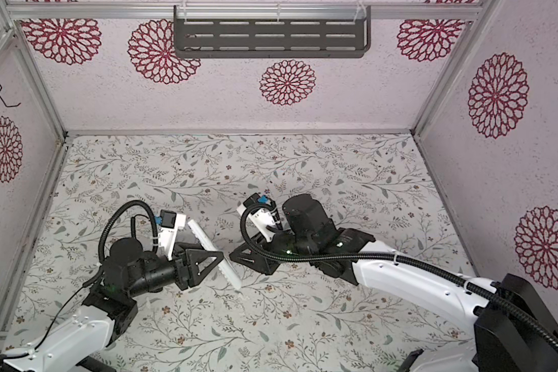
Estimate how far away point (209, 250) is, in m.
0.746
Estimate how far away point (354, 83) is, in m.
1.154
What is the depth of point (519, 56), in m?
0.870
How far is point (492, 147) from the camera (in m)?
0.961
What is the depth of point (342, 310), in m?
0.873
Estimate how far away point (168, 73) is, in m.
1.114
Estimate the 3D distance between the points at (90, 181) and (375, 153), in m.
0.879
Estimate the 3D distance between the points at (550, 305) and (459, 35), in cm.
68.6
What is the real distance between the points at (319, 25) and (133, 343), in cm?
87.8
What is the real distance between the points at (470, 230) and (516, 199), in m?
0.184
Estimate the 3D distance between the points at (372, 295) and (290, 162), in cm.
44.0
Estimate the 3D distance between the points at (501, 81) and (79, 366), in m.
1.112
